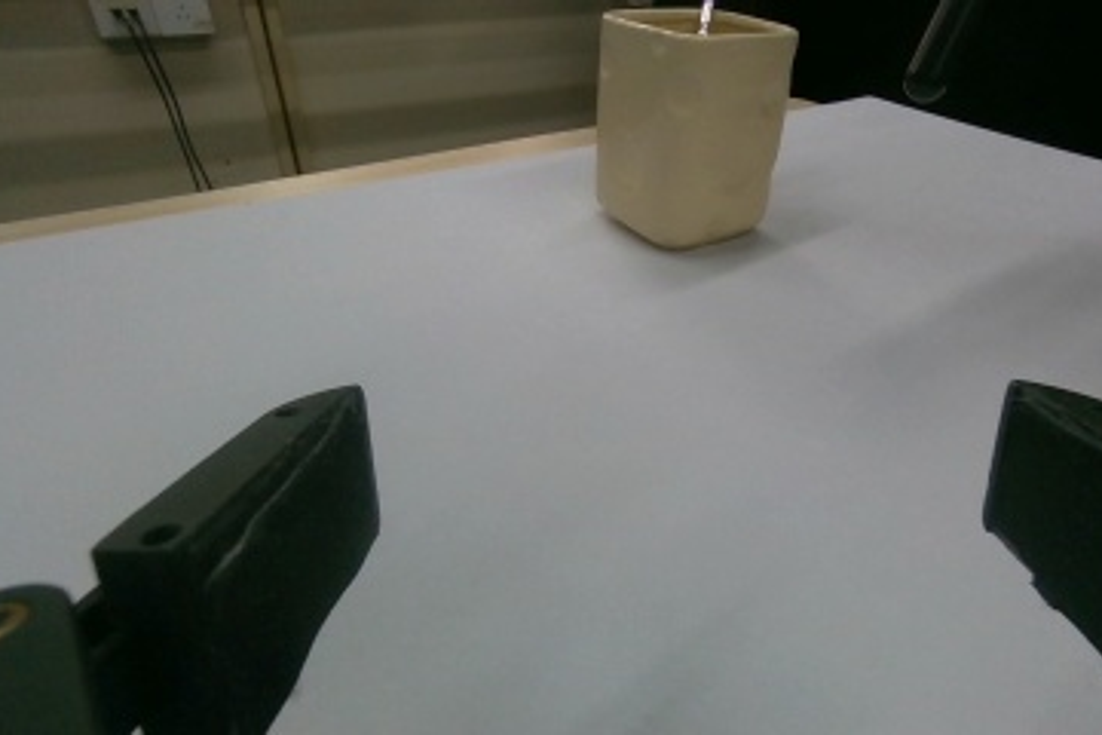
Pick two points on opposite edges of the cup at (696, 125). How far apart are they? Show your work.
Real span ≈ 9.7 cm
Edge pixels: (598, 119), (781, 131)
Apparent span = √((781 - 598)² + (131 - 119)²) = 183 px
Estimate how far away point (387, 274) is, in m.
0.33
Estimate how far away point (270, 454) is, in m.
0.07
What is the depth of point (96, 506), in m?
0.20
